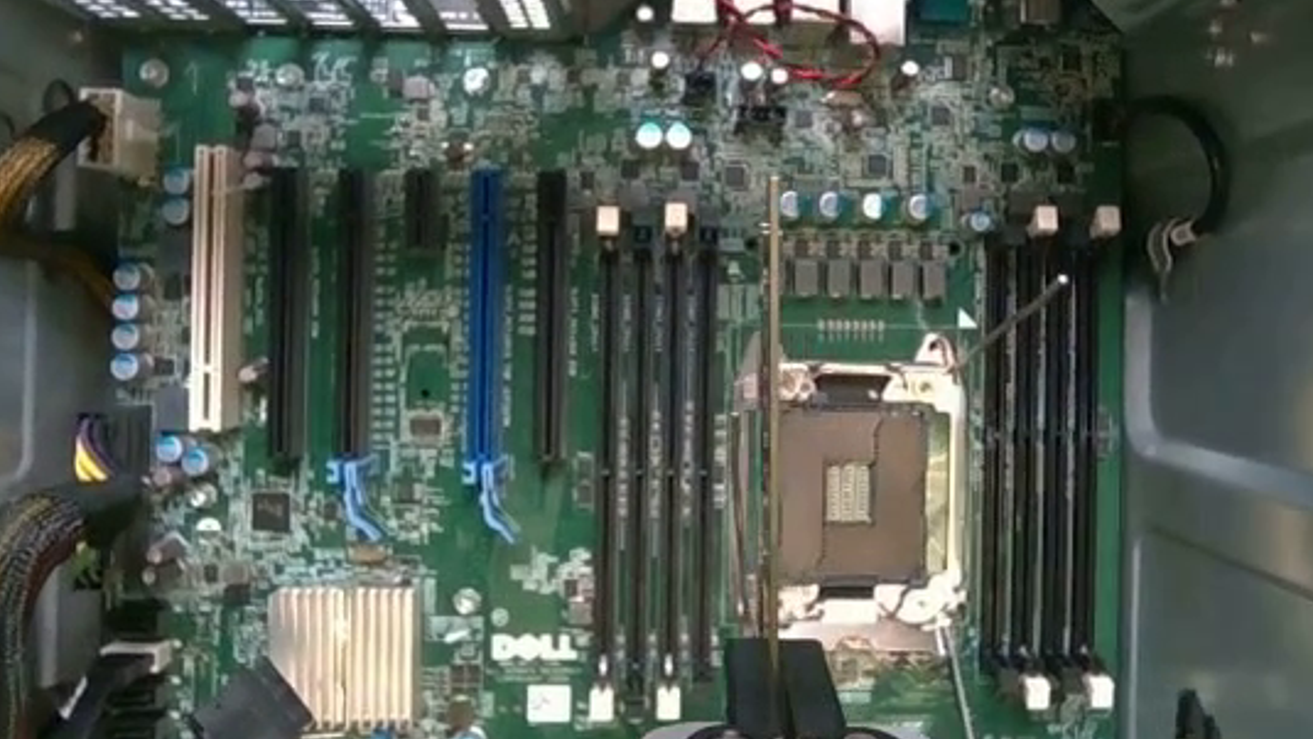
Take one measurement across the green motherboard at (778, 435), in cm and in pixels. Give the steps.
Actual size ≈ 30.3 cm
Edge pixels: (160, 461), (1118, 421)
Apparent size = √((1118 − 160)² + (461 − 421)²) = 959 px
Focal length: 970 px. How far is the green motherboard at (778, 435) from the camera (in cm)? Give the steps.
Depth = focal length × actual size ÷ apparent size = 970 × 30.3 ÷ 959 = 30.6 cm
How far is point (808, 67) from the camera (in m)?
0.314
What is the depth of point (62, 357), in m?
0.282
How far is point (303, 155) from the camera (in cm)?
30.5
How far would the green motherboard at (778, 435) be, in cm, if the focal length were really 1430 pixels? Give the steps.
Depth = focal length × actual size ÷ apparent size = 1430 × 30.3 ÷ 959 = 45.2 cm
